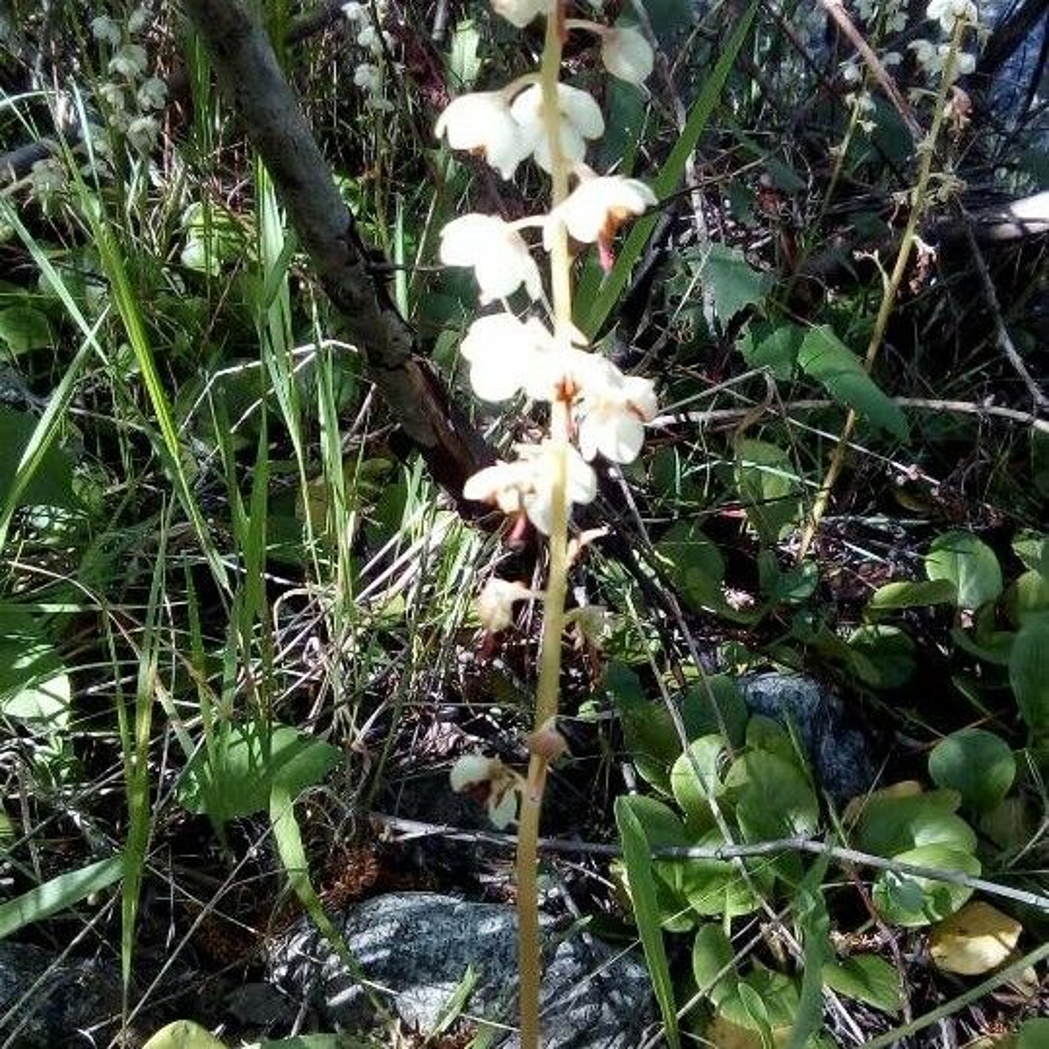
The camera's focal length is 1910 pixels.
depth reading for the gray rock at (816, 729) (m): 0.739
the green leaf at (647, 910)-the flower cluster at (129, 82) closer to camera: green leaf
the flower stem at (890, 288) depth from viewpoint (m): 0.780
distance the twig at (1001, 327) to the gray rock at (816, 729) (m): 0.204
